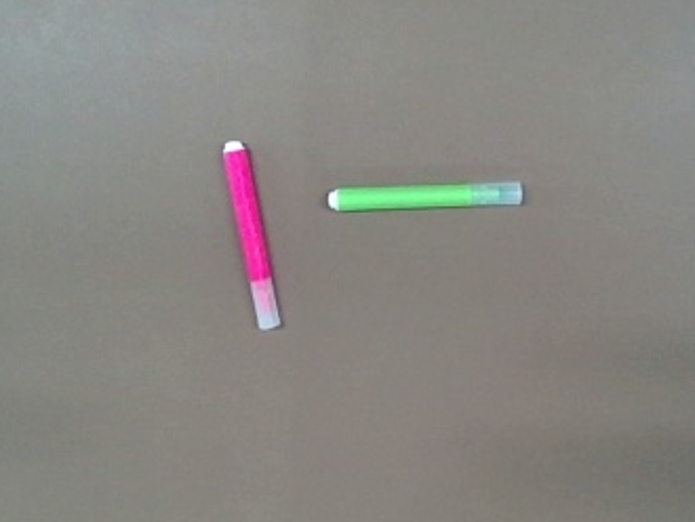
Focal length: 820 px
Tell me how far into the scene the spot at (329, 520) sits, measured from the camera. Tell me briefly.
61.3 cm from the camera.
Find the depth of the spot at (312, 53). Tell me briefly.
56.1 cm or so.
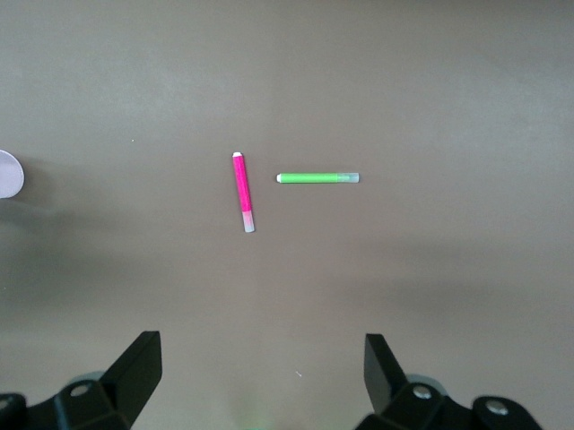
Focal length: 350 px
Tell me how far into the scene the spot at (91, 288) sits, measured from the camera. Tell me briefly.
62.0 cm from the camera.
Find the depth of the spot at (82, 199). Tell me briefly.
59.1 cm or so.
